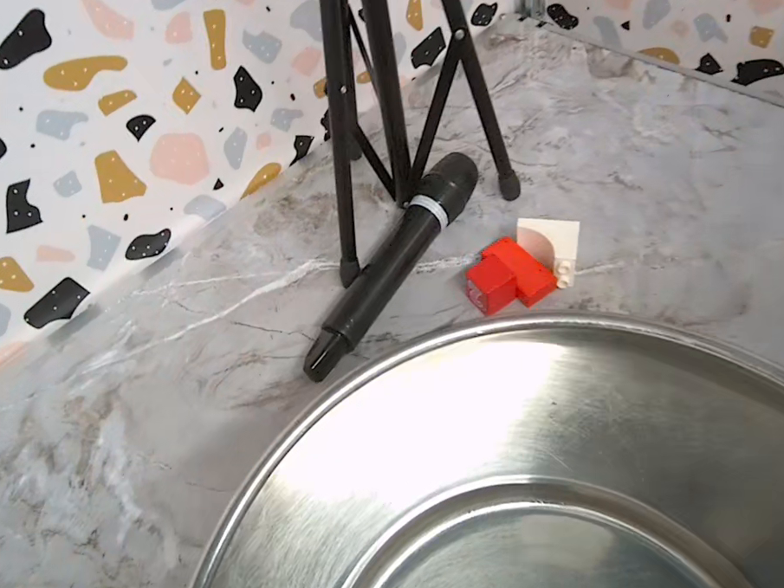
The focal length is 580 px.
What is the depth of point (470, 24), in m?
0.731
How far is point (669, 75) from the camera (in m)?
0.595
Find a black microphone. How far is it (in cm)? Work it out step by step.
Location: (450, 181)
Opposite edges: (314, 380), (468, 156)
Size in pixels = √((468 - 314)² + (380 - 156)²) = 272 px
Physical size ≈ 22.8 cm
Distance = focal length · physical size / size in pixels = 580 · 22.8 / 272 = 48.6 cm
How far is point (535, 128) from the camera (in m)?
0.585
